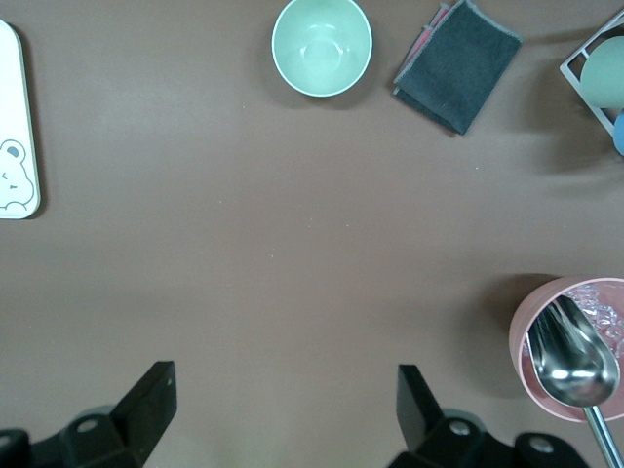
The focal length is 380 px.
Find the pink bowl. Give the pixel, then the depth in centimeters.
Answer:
(526,333), 51.1 centimeters

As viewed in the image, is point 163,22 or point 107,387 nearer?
point 163,22

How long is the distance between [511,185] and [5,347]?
31.94 inches

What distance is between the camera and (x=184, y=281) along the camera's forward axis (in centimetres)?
56.7

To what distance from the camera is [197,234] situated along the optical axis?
1.814 feet

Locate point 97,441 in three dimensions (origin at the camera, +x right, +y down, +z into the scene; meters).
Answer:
(-0.058, 0.055, 0.099)

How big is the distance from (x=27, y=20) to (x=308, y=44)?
38.0 centimetres

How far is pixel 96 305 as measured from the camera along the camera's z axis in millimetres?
578

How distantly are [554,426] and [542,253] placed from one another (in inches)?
11.37

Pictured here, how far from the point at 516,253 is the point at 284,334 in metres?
0.365

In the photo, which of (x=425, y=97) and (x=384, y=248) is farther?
(x=384, y=248)

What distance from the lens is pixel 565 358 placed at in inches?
19.83

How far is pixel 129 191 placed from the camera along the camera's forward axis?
1.782 feet

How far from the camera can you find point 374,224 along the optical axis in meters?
0.544

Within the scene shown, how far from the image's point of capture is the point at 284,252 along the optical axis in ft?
1.820

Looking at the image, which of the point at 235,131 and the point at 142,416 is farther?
the point at 235,131

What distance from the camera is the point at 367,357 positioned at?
58.3 cm

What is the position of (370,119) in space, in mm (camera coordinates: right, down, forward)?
(76, -159, 517)
